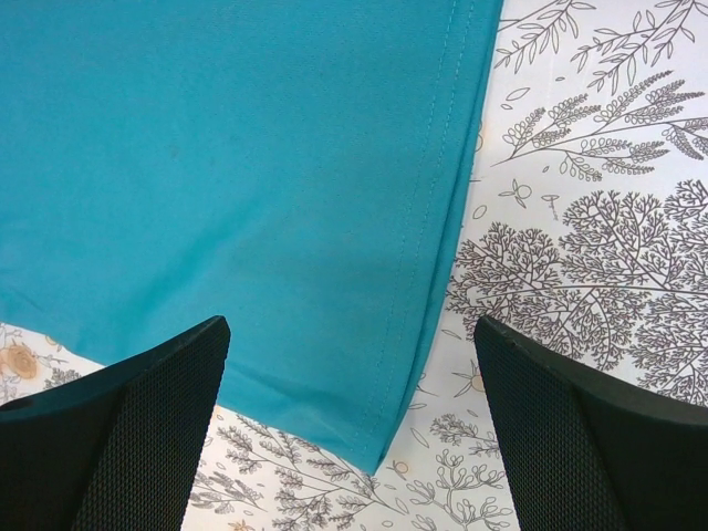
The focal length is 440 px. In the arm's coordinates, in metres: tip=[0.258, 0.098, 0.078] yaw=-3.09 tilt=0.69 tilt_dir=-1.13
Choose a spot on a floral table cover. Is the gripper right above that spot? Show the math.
Floral table cover: at (583, 251)
Spot straight below the gripper: (393, 279)
Offset right in the picture: about 0.081 m
Offset up in the picture: about 0.019 m
Picture right, in the arm's axes = (cos(yaw), sin(yaw)) = (cos(-3.09), sin(-3.09)) = (-0.999, -0.052)
Picture up, in the arm's axes = (-sin(yaw), cos(yaw)) = (0.052, -0.999)
Move = offset right * picture right + offset up * picture up = 0.081 * (-0.999, -0.052) + 0.019 * (0.052, -0.999) = (-0.080, -0.023) m
Goal = tip + move = (0.258, 0.098) + (-0.080, -0.023) = (0.178, 0.075) m
Distance to move = sqrt((-0.080)^2 + (-0.023)^2) = 0.083 m
Lined up (within 0.02 m)? 0.083 >= 0.02, so no
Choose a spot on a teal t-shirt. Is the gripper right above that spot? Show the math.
Teal t-shirt: at (254, 163)
Spot straight below the gripper: (393, 279)
Offset right in the picture: about -0.071 m
Offset up in the picture: about 0.055 m
Picture right, in the arm's axes = (cos(yaw), sin(yaw)) = (cos(-3.09), sin(-3.09)) = (-0.999, -0.052)
Picture up, in the arm's axes = (-sin(yaw), cos(yaw)) = (0.052, -0.999)
Move = offset right * picture right + offset up * picture up = -0.071 * (-0.999, -0.052) + 0.055 * (0.052, -0.999) = (0.074, -0.051) m
Goal = tip + move = (0.258, 0.098) + (0.074, -0.051) = (0.332, 0.047) m
Distance to move = sqrt(0.074^2 + (-0.051)^2) = 0.090 m
Lined up (within 0.02 m)? 0.090 >= 0.02, so no
